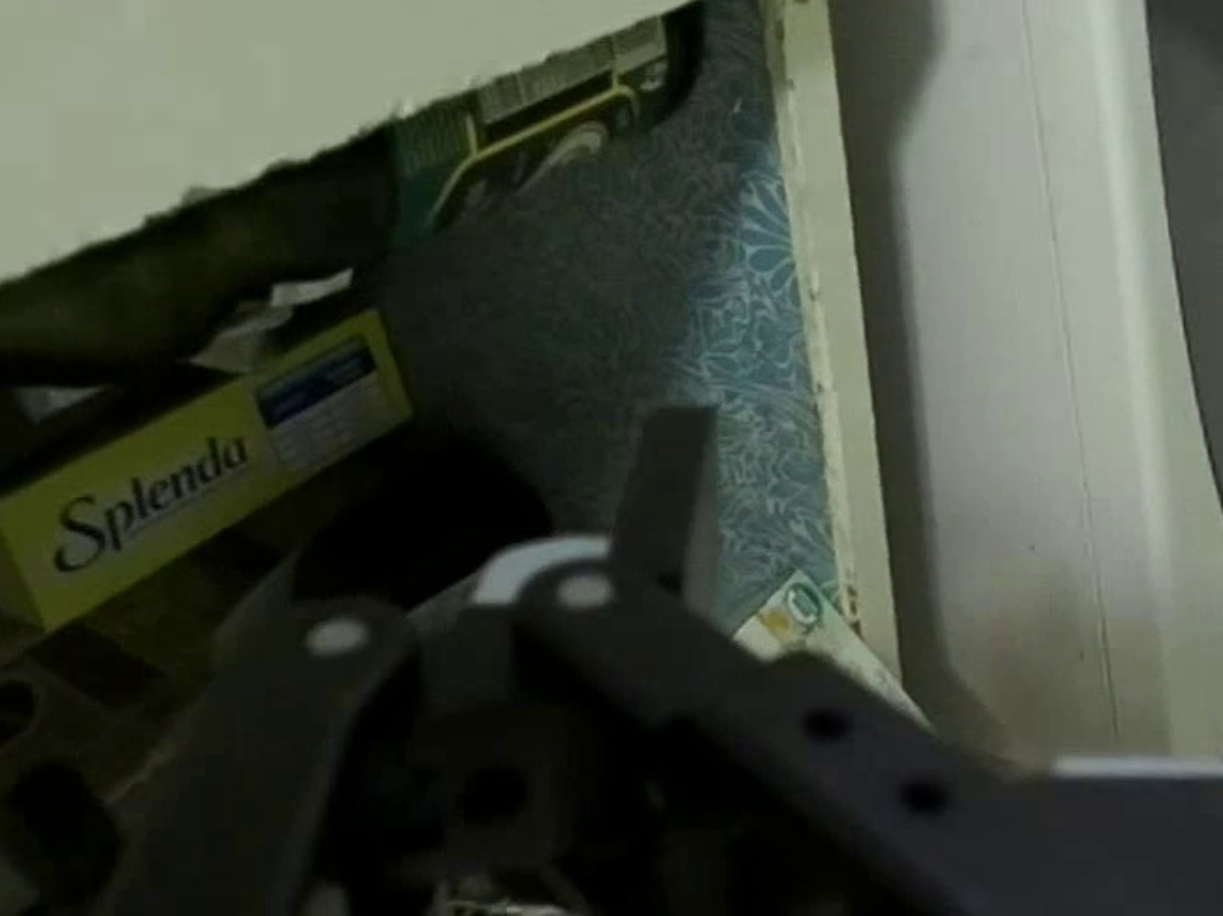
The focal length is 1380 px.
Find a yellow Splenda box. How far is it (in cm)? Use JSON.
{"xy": [76, 534], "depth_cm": 43.6}
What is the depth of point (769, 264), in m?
0.395
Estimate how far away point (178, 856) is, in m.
0.086
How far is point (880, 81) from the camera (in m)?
0.467
